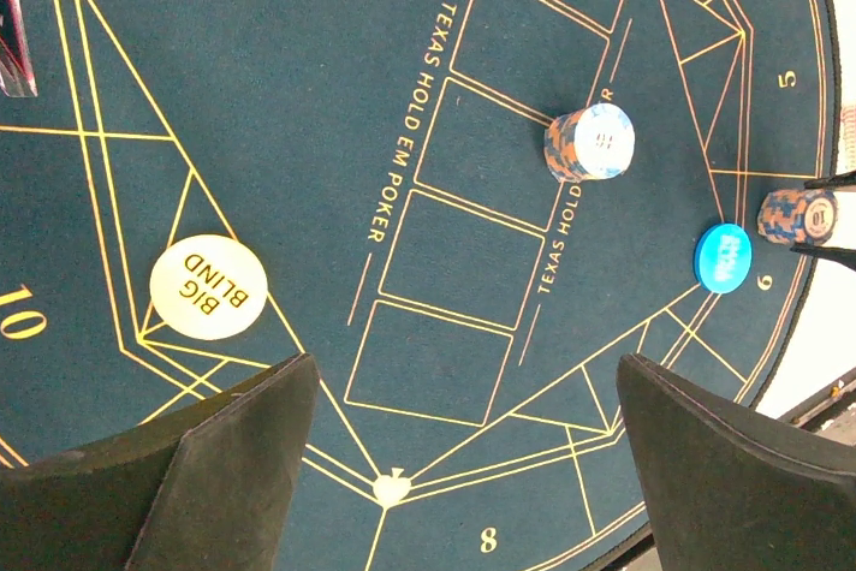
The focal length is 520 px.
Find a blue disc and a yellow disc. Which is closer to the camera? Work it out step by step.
Blue disc: pixel (720, 253), depth ≈ 36.5 cm
Yellow disc: pixel (207, 279), depth ≈ 24.4 cm
Comparison: 24.4 < 36.5
Answer: yellow disc
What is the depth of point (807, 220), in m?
0.35
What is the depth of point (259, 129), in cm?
24.7
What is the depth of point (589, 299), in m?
0.34
